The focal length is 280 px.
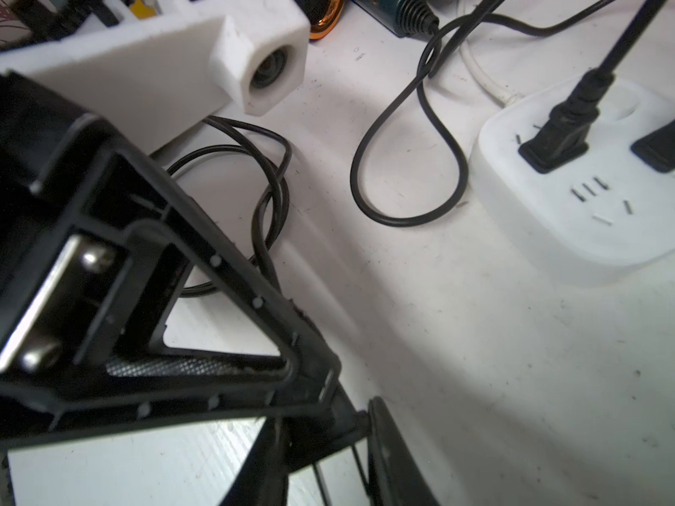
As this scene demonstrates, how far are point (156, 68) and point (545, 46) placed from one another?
266mm

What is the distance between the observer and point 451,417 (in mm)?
134

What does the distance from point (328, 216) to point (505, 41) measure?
19.3cm

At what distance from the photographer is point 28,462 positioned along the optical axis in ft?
0.504

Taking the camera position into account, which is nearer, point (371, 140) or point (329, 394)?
point (329, 394)

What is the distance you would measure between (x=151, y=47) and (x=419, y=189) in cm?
15.0

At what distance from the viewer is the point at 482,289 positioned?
0.154 m

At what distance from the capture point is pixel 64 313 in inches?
2.30

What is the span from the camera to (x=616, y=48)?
0.340ft

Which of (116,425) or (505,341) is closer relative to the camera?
(116,425)

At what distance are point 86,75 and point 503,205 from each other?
0.175 meters

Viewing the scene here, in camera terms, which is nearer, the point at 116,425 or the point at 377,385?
the point at 116,425

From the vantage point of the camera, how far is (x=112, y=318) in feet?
0.212

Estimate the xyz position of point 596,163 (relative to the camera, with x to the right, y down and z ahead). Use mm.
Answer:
(125, -40, 140)

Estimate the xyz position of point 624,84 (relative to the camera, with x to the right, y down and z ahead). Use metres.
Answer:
(0.155, -0.085, 0.156)

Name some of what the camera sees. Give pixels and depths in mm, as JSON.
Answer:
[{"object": "white power strip", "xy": [609, 205], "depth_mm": 132}]

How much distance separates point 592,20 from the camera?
0.219 m

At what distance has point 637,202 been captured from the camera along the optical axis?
0.130m
